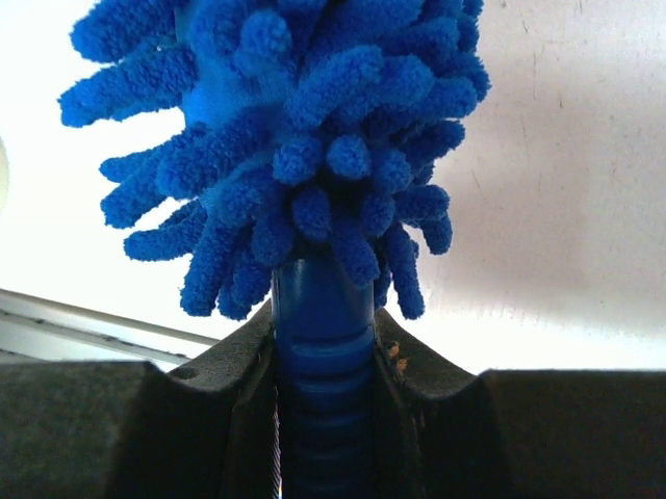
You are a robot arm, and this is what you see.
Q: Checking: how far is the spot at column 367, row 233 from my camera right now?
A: around 8.6 cm
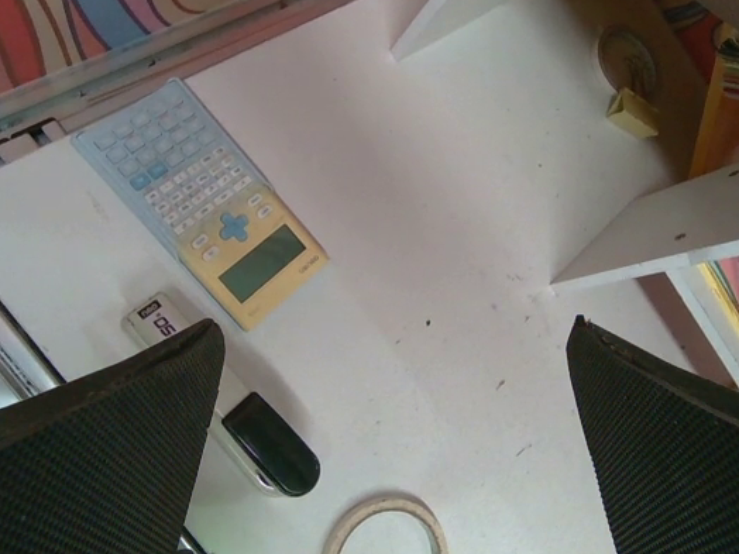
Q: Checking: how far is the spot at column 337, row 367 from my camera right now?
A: around 39.8 cm
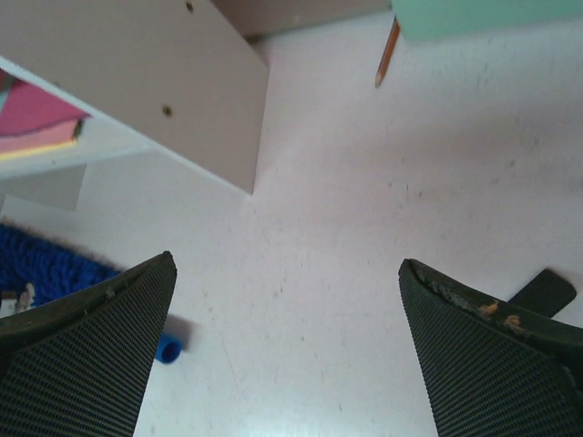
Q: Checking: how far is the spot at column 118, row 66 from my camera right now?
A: around 23.0 cm
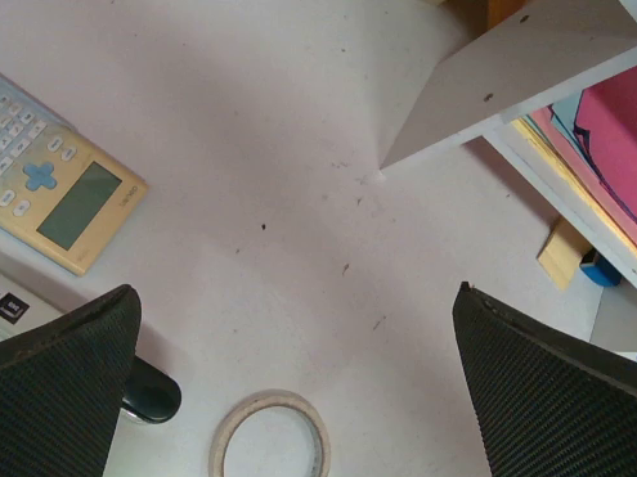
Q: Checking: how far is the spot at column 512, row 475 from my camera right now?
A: around 11.0 cm
